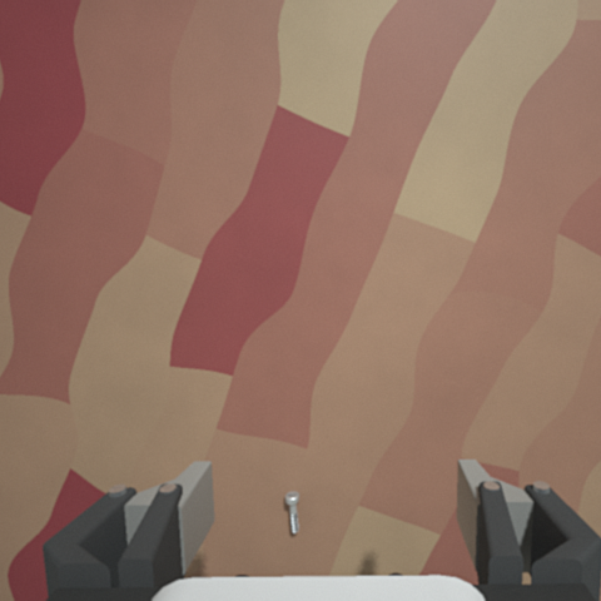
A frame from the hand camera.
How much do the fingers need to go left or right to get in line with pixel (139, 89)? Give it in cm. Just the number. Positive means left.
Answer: 9.6
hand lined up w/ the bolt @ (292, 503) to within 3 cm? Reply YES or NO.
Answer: NO.
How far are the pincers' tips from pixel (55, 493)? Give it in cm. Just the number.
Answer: 18.4
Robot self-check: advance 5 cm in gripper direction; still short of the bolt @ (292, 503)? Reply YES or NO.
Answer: YES.
